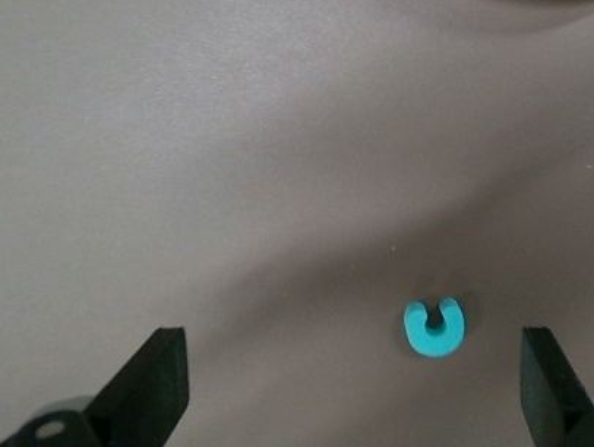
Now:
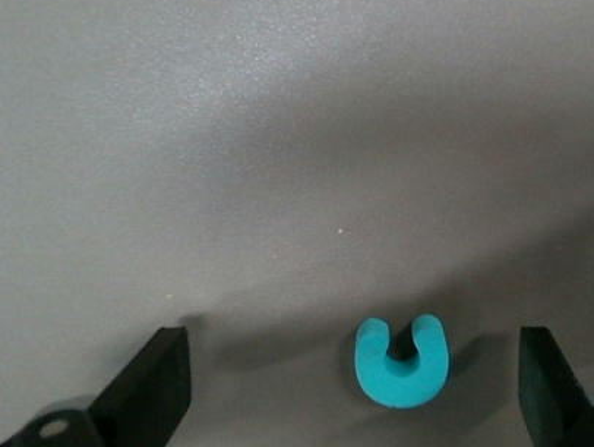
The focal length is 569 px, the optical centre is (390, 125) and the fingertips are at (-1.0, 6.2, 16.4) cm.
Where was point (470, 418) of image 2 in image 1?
[478, 361]
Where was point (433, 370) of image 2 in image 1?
[455, 332]
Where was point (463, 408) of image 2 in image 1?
[475, 354]
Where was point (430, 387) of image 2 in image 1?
[453, 343]
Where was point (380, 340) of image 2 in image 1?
[422, 315]
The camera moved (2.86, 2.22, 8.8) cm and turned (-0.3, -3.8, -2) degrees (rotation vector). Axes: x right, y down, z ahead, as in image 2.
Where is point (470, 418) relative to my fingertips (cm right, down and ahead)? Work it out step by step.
In image 1: (478, 361)
Lens distortion: small
Without the rotation = (478, 361) rotated by (0.3, 3.8, 2) degrees = (508, 364)
Shift in y = 364 - 418 = -54 px
Pixels from centre = 364 - 125 = 239 px
Depth = (focal length · move down - pixels from centre · move ahead) / shift = (569 · 2.22 - 239 · 8.8) / (-54) = (1263.18 - 2103.2) / (-54) = -840.02 / (-54) = 15.6 cm
Right of the camera = (x - centre x) · depth / focal length = (470 - 390) · 15.6 / 569 = 2.2 cm
Down from the camera = (y - centre y) · depth / focal length = (418 - 125) · 15.6 / 569 = 8.0 cm
From the fingertips = (right, down, depth) - fingertips = (2.2, 8.0, 15.6) - (-1.0, 6.2, 16.4) = (3.2, 1.8, -0.8) cm
Between the fingers? no
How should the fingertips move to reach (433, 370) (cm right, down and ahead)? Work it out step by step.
In image 1: (455, 332)
Lens distortion: small
Without the rotation = (455, 332) rotated by (0.3, 3.8, 2) degrees = (486, 333)
Shift in x = 486 - 433 = 53 px
Pixels from centre = 486 - 390 = 96 px
Depth = (focal length · move right - pixels from centre · move ahead) / shift = (569 · 2.86 - 96 · 8.8) / 53 = (1627.34 - 844.8) / 53 = 782.54 / 53 = 14.8 cm
Right of the camera = (x - centre x) · depth / focal length = (433 - 390) · 14.8 / 569 = 1.1 cm
Down from the camera = (y - centre y) · depth / focal length = (370 - 125) · 14.8 / 569 = 6.4 cm
From the fingertips = (right, down, depth) - fingertips = (1.1, 6.4, 14.8) - (-1.0, 6.2, 16.4) = (2.1, 0.2, -1.6) cm
Between the fingers? maybe
